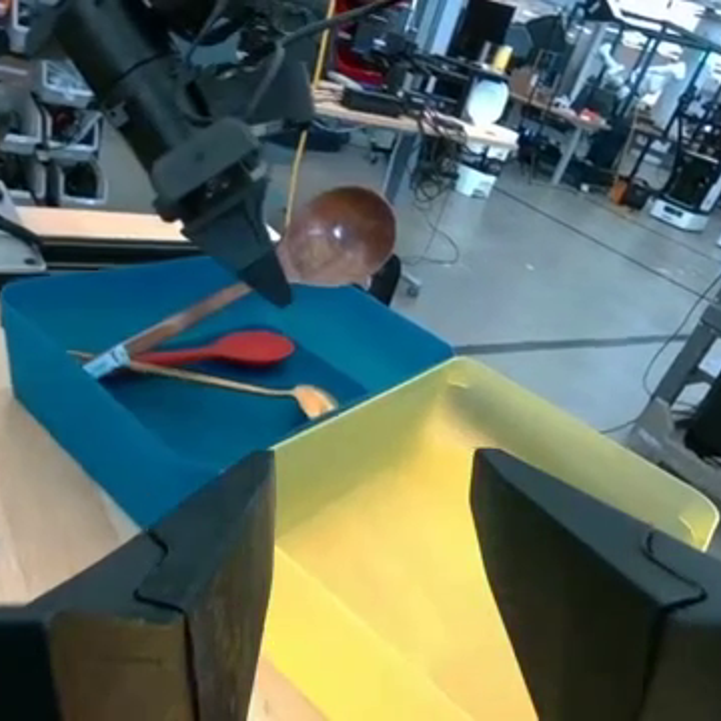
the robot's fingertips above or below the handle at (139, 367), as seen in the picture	below
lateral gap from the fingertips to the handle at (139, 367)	13 centimeters to the left
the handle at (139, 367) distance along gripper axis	32 centimeters
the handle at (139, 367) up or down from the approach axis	down
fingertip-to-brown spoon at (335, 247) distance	30 centimeters
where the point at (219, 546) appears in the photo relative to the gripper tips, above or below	below
